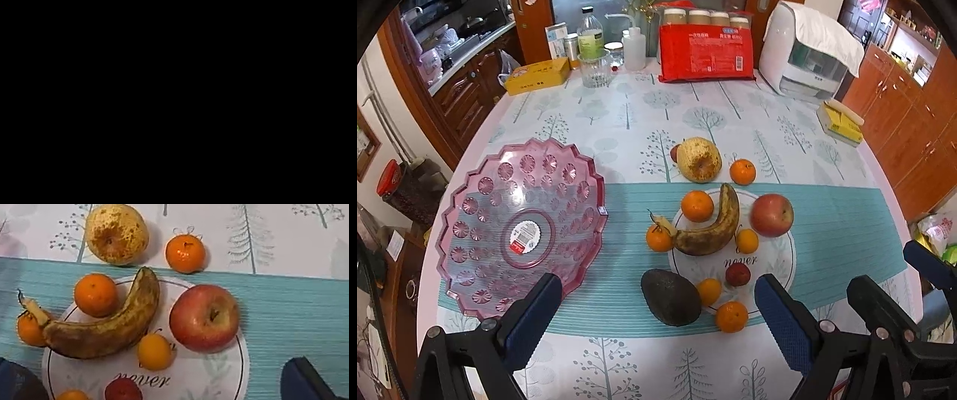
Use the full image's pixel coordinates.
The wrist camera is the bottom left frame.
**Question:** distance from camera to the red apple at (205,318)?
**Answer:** 12.0 inches

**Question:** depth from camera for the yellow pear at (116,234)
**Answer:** 14.6 inches

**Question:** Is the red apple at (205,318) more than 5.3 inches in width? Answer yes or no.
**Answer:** no

